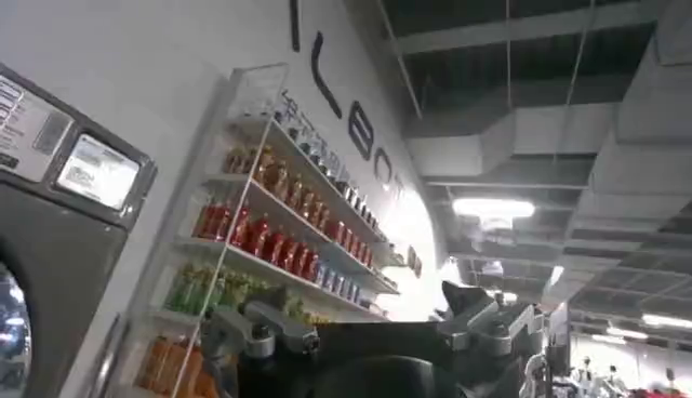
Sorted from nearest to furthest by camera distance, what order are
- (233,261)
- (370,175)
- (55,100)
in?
1. (55,100)
2. (233,261)
3. (370,175)

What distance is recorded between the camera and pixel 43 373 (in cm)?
49.1

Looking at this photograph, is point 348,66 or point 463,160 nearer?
point 348,66

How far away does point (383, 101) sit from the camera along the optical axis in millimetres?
4156

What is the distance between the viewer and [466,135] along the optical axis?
4539 mm

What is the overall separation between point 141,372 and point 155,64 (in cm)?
127.8

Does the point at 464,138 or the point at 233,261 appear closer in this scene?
the point at 233,261

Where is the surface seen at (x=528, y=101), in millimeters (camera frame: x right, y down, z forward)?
(2194, -1292, 4390)

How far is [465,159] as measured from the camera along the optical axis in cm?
502.9

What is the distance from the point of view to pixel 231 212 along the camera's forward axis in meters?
1.636

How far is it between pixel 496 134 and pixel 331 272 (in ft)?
10.187

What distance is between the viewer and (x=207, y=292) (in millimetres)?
1524

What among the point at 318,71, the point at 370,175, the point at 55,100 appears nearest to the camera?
the point at 55,100

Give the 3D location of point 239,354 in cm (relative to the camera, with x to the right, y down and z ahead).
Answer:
(-4.3, 5.7, 13.7)

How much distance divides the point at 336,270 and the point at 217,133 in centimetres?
163.8

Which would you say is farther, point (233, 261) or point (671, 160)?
point (671, 160)

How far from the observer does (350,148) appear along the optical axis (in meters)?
3.385

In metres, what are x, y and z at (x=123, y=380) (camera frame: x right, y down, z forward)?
(-0.889, 0.682, 1.390)

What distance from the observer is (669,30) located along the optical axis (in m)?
2.772

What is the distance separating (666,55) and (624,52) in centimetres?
105.3

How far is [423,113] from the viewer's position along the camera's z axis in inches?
196.56

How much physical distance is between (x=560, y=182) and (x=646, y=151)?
140.5 centimetres

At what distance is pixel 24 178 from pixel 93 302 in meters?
0.210
